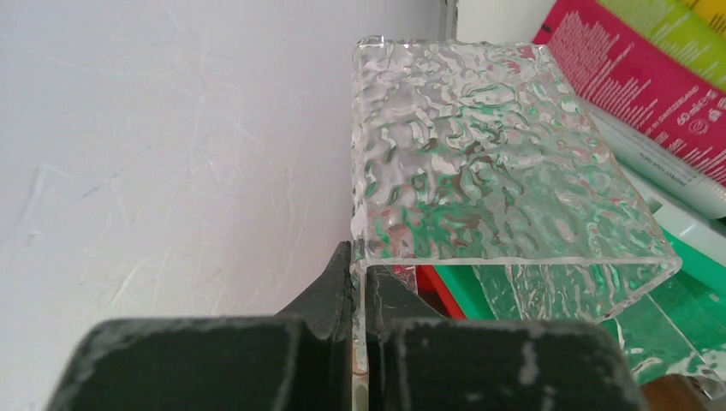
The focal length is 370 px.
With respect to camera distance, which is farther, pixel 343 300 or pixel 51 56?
pixel 51 56

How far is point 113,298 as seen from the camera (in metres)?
0.280

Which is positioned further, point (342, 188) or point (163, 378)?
point (342, 188)

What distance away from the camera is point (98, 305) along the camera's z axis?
0.275 m

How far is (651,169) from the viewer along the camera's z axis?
0.656 feet

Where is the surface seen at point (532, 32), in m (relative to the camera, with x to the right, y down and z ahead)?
(0.148, -0.153, 0.322)

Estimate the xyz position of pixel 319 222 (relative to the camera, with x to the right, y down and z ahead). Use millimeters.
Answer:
(-47, 16, 381)

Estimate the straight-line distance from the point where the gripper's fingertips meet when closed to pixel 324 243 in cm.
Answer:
23.9

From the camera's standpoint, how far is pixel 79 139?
26.7 cm

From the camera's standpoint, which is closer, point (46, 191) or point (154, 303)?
point (46, 191)

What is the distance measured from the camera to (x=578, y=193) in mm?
114

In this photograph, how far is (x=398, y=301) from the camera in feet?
0.281

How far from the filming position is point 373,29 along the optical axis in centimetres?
41.9

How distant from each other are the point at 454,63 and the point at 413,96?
0.026 metres

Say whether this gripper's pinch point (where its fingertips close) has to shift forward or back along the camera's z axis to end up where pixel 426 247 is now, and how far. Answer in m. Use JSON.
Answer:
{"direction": "back", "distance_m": 0.046}

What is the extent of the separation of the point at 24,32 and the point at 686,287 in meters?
0.429

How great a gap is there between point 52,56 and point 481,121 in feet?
0.993

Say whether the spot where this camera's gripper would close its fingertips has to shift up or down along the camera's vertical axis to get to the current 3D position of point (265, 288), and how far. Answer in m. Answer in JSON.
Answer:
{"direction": "down", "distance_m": 0.060}

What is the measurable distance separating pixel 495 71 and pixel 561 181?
0.054m

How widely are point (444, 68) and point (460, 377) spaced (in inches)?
5.24

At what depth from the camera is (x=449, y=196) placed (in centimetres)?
11.2

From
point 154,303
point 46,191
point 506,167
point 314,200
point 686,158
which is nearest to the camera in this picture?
point 506,167

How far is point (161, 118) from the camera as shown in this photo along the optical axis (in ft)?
0.977

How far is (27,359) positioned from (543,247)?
13.14 inches

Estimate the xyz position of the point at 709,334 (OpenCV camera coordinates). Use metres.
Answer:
(0.171, 0.063, 0.181)

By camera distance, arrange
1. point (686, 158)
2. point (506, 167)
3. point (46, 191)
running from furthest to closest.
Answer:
1. point (46, 191)
2. point (686, 158)
3. point (506, 167)

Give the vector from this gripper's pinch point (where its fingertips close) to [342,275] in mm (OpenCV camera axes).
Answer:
(-5, 2, -44)
